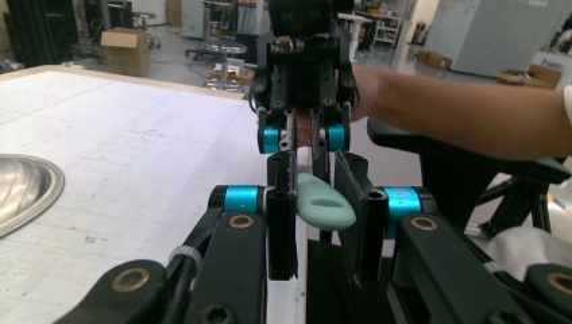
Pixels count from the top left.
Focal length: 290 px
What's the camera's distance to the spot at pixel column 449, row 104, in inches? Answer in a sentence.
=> The camera is 12.4 inches from the spot at pixel column 449, row 104.
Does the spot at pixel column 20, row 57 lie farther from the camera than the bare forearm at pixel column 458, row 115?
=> yes
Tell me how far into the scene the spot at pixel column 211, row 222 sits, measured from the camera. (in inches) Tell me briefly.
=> Depth: 3.0 inches.
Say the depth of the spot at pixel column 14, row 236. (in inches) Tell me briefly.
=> Roughly 8.3 inches from the viewpoint.
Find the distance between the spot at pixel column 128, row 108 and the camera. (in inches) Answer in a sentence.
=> It's about 17.4 inches away.
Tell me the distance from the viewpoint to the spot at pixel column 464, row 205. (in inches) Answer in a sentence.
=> It's about 15.5 inches away.
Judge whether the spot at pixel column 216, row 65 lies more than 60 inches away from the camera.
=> yes
